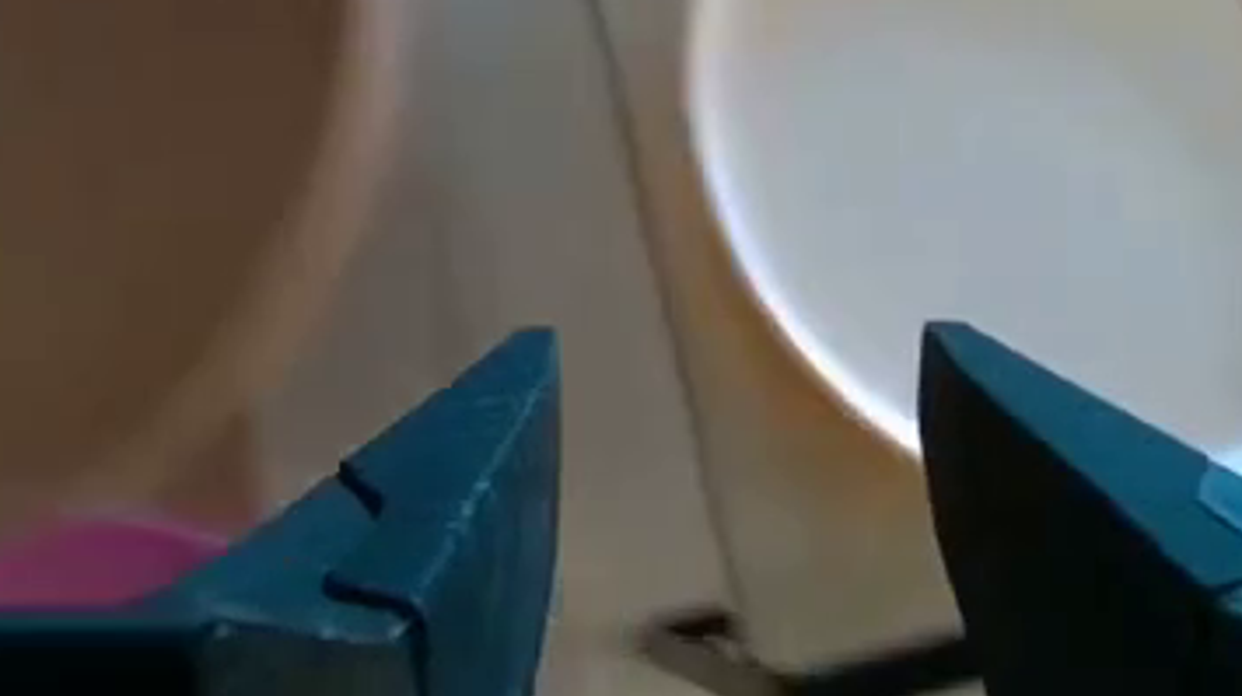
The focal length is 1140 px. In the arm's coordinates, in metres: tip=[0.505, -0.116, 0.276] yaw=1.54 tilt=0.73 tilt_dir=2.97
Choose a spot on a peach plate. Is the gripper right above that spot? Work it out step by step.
Peach plate: at (1075, 113)
Where the gripper would land: (607, 500)
Offset right in the picture ~ 0.111 m
Offset up in the picture ~ 0.091 m
Picture right, in the arm's axes = (cos(yaw), sin(yaw)) = (cos(1.54), sin(1.54)) = (0.031, 1.000)
Picture up, in the arm's axes = (-sin(yaw), cos(yaw)) = (-1.000, 0.031)
Move = offset right * picture right + offset up * picture up = 0.111 * (0.031, 1.000) + 0.091 * (-1.000, 0.031) = (-0.088, 0.114) m
Goal = tip + move = (0.505, -0.116) + (-0.088, 0.114) = (0.417, -0.002) m
Distance to move = sqrt((-0.088)**2 + 0.114**2) = 0.144 m
Lined up (within 0.02 m)? 0.144 >= 0.02, so no
